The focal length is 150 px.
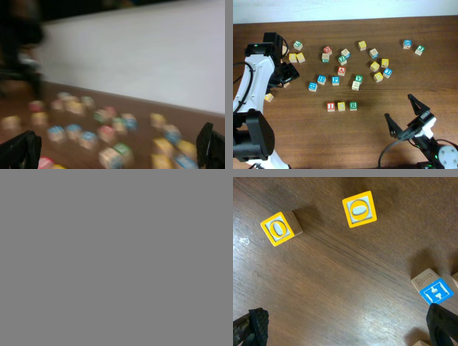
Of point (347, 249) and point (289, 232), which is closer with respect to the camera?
point (289, 232)

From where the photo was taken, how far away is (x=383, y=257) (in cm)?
20.5

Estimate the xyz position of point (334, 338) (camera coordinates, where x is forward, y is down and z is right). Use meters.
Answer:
(0.260, 0.132, -0.019)

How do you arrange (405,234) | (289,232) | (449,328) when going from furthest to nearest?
1. (405,234)
2. (289,232)
3. (449,328)

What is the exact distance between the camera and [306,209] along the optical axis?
0.190 metres

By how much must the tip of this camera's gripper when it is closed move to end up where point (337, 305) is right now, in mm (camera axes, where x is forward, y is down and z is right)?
(141, 34, -10)

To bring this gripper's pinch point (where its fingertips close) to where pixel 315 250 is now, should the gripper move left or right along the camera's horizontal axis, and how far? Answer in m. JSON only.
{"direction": "left", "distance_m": 0.039}

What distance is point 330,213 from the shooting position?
19.0 centimetres

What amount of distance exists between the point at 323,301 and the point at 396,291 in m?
0.110

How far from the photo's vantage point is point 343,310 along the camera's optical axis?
238mm

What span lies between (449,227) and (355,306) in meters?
0.165

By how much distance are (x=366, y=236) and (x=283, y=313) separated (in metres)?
0.184

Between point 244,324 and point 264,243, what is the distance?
0.532 feet

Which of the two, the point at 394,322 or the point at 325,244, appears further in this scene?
the point at 394,322

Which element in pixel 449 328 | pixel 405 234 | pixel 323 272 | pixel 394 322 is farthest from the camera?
pixel 394 322

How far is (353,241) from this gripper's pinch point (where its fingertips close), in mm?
121

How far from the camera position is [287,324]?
25.7 centimetres

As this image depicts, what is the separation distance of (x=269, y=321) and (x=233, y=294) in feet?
0.683

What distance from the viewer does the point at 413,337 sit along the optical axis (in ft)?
0.810

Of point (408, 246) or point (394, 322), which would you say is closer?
point (408, 246)

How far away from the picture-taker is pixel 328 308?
24.0 cm

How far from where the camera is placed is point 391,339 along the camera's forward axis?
251 millimetres

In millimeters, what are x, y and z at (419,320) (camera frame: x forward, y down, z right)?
(235, 91, 113)

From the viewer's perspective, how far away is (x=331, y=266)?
214mm

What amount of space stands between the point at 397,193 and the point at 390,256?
0.076 m

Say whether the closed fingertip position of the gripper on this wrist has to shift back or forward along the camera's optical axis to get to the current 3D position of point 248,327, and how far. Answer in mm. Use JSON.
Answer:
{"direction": "back", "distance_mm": 22}

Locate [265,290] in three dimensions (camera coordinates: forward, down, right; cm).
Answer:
(23.6, 4.6, -12.5)
